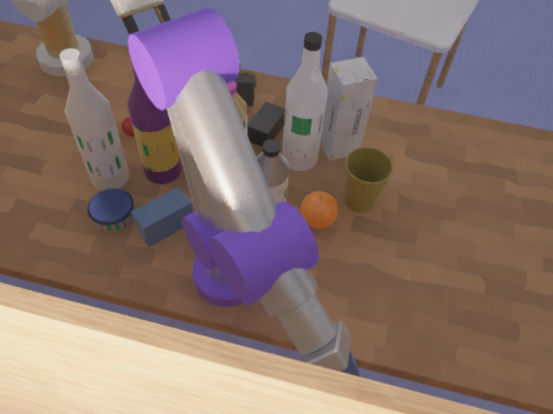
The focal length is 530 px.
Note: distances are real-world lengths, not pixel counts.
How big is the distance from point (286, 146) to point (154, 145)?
261mm

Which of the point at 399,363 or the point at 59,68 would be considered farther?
the point at 59,68

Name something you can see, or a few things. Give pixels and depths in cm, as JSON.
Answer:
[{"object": "box", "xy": [347, 106], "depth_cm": 101.0}, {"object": "bottle", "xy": [153, 137], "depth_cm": 96.3}, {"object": "block", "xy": [161, 216], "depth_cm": 95.3}]

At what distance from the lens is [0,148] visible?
1112mm

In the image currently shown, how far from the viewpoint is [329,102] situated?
1.045 metres

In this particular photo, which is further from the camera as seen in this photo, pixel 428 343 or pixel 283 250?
pixel 428 343

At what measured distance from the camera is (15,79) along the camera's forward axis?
1.237 metres

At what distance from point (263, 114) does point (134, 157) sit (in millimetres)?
285

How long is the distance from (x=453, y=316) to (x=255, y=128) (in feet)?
1.745

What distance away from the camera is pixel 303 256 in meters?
0.626

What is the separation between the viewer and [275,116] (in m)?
1.134

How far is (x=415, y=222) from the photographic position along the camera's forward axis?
3.425 ft

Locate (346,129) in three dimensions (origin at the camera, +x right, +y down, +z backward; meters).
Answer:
(0.139, -0.155, -1.062)

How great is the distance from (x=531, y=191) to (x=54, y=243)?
0.946m

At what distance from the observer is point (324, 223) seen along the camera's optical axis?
0.988m

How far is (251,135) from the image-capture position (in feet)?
3.710

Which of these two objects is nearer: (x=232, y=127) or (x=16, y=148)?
(x=232, y=127)

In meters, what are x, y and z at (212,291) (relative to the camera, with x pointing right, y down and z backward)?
(-0.108, 0.142, -0.900)
